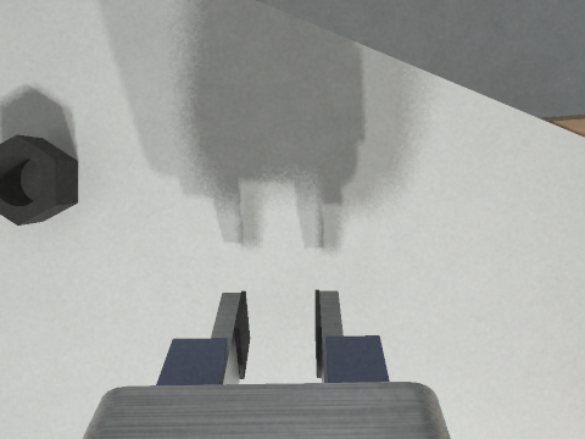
Operator: Where along the depth axis is the nut at x=7, y=179, counting from the camera?
A. 74.6 cm
B. 19.9 cm
C. 10.3 cm
D. 38.5 cm
Robot: B
Operator: I wonder if point x=55, y=324 is further away from the camera than point x=360, y=40.
A. No
B. Yes
Robot: A
Operator: What is the Euclidean distance between the nut at x=7, y=179 and point x=72, y=432?
A. 2.1 cm
B. 6.7 cm
C. 3.7 cm
D. 11.9 cm
Robot: D
Operator: Point x=72, y=432 is how far from the camera?
A. 21.6 cm
B. 8.1 cm
C. 13.3 cm
Robot: A
Operator: At what distance from the camera does point x=29, y=267 appear?
A. 42.6 cm
B. 21.0 cm
C. 10.4 cm
D. 86.2 cm
Robot: B
